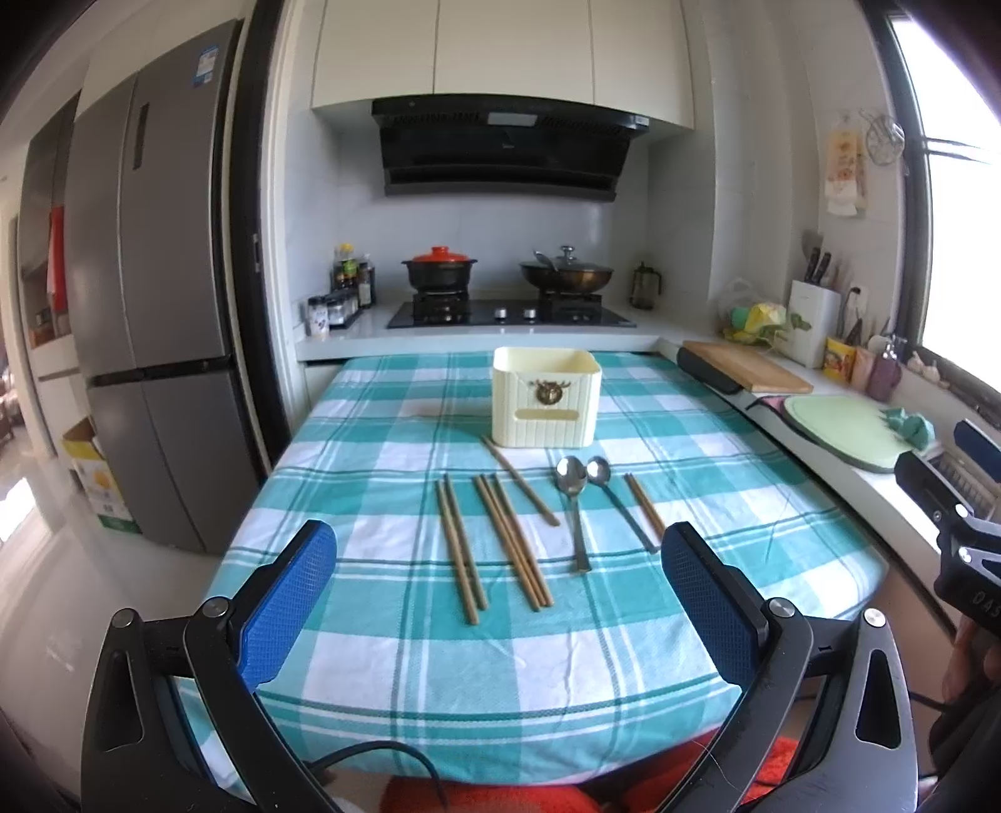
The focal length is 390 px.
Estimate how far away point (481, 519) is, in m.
0.45
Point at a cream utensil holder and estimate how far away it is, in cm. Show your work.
Position in the image: (547, 391)
Opposite edges: (491, 396), (598, 399)
Apparent size = √((598 - 491)² + (399 - 396)²) = 107 px
True size ≈ 15.9 cm
Depth = focal length · true size / apparent size = 390 · 15.9 / 107 = 58.0 cm
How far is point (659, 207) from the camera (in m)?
1.30
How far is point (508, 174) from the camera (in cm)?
122.0
